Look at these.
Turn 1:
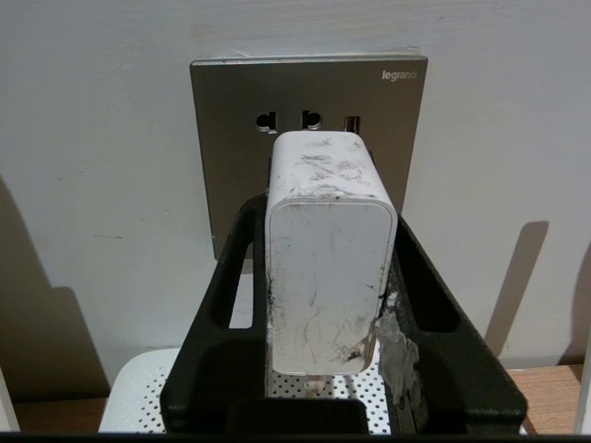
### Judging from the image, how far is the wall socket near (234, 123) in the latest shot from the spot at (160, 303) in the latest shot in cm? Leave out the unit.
11.1

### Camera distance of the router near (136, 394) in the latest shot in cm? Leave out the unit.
20.5

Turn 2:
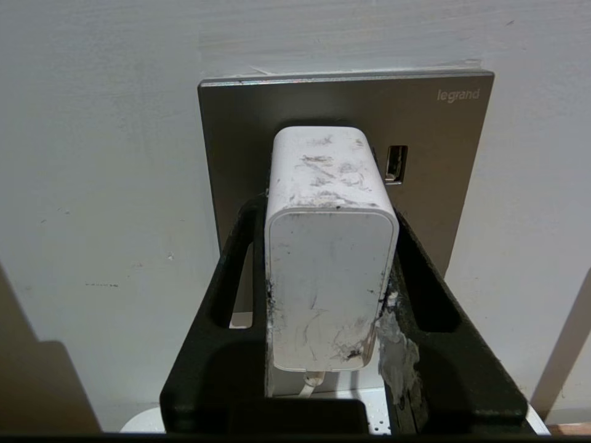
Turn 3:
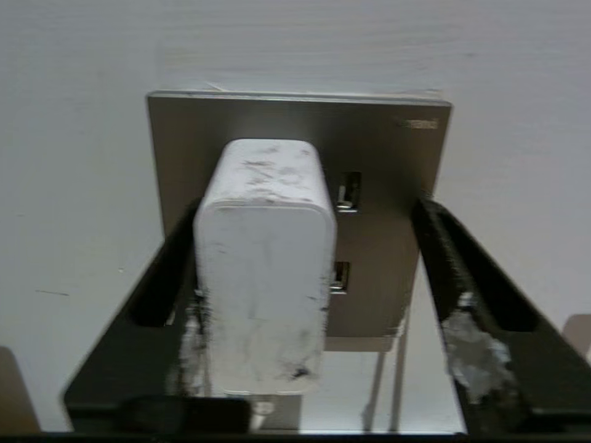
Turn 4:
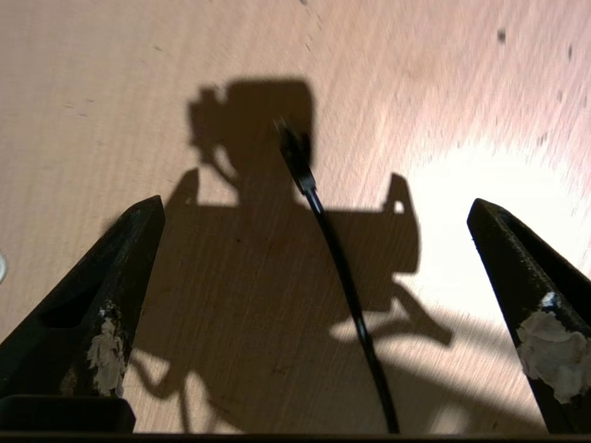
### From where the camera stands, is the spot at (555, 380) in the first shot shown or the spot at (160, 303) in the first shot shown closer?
spot at (160, 303) in the first shot shown

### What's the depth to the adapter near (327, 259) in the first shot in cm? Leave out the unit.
9.5

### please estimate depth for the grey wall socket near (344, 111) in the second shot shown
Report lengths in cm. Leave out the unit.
12.2

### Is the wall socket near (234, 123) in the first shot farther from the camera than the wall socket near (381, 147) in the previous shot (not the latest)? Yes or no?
Yes

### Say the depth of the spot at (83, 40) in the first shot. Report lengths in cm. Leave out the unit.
14.4

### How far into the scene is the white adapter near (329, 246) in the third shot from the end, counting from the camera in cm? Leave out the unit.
9.3

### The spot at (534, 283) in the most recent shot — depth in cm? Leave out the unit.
8.6

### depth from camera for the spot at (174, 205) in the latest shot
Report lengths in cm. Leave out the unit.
23.8

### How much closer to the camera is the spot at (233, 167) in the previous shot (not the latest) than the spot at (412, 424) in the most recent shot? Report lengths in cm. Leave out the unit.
13.3

